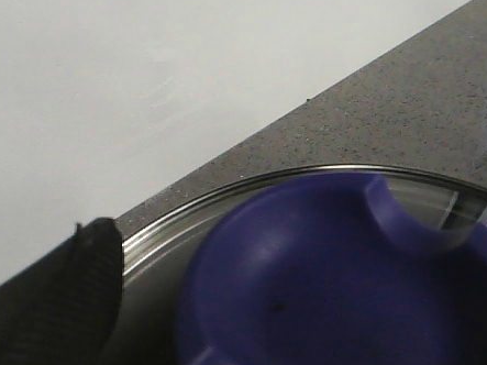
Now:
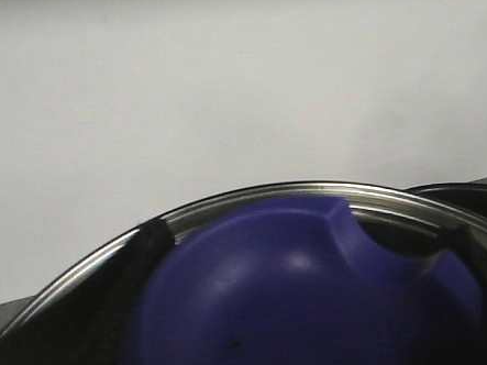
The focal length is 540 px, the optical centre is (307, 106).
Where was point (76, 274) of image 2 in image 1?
moved
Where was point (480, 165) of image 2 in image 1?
[289, 84]
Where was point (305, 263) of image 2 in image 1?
moved
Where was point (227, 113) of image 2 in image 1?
out of view
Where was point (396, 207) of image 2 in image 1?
moved
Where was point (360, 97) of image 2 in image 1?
[80, 35]
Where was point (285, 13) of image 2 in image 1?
out of view
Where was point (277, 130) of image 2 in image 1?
out of view
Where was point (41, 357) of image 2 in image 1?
on the gripper
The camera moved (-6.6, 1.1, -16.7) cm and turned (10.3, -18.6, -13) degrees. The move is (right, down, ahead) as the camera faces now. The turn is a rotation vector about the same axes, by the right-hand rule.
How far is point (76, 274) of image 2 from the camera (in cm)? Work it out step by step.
Same point in image 1: it moved, so can't triangulate
Depth ~ 13.1 cm
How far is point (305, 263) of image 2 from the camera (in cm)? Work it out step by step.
Same point in image 1: it moved, so can't triangulate
Depth ~ 9.9 cm
